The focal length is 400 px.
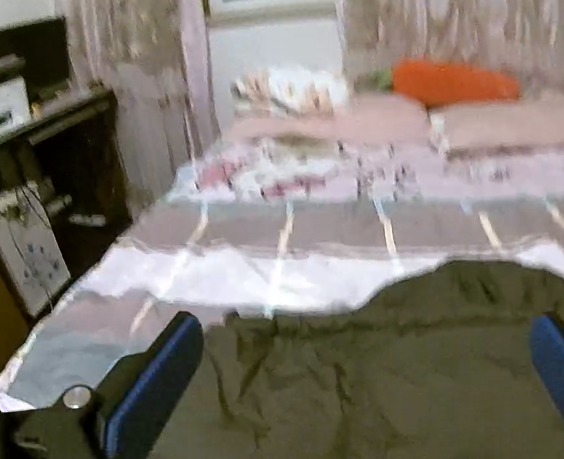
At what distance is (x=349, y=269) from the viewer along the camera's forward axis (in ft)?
2.38

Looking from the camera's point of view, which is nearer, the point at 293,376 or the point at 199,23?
the point at 293,376

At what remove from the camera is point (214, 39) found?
5.858 feet

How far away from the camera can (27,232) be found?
148.7 cm

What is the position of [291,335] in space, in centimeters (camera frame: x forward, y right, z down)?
(43.3, 0.7, 11.7)

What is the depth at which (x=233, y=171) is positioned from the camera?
1.25 metres

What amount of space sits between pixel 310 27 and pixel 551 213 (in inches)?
52.74

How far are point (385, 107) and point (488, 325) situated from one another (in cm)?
122.8

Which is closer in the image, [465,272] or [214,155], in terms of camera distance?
[465,272]

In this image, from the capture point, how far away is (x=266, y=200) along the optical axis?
3.374ft

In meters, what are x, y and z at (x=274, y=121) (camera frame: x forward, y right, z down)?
(1.426, -0.035, -0.388)

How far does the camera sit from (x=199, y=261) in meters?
0.81

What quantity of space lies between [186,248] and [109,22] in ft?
5.06

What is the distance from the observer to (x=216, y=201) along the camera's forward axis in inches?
41.73

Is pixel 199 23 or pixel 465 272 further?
pixel 199 23

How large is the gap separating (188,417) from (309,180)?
845 mm

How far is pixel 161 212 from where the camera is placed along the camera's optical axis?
3.395ft
